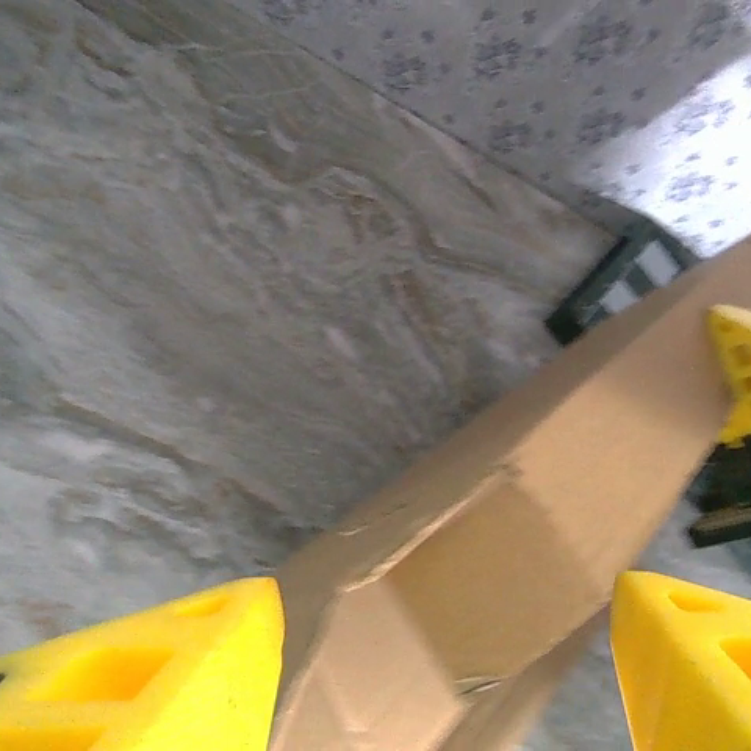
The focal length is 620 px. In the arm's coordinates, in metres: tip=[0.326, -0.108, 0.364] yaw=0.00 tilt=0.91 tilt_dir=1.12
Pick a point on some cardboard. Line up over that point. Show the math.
Cardboard: pixel (443, 610)
Spot straight below the gripper: (169, 599)
Gap right in the picture ≈ 0.045 m
Gap up in the picture ≈ -0.002 m
Picture right, in the arm's axes = (cos(yaw), sin(yaw)) = (cos(0.00), sin(0.00)) = (1.000, 0.000)
Picture up, in the arm's axes = (-sin(yaw), cos(yaw)) = (0.000, 1.000)
Move = gap right × picture right + gap up × picture up = 0.045 × (1.000, 0.000) + (-0.002) × (0.000, 1.000) = (0.045, -0.002) m
New position = tip + move = (0.326, -0.108) + (0.045, -0.002) = (0.371, -0.110) m
Distance to move = √(0.045² + (-0.002)²) = 0.045 m
Lined up already (within 0.02 m)? 0.045 ≥ 0.02, so no
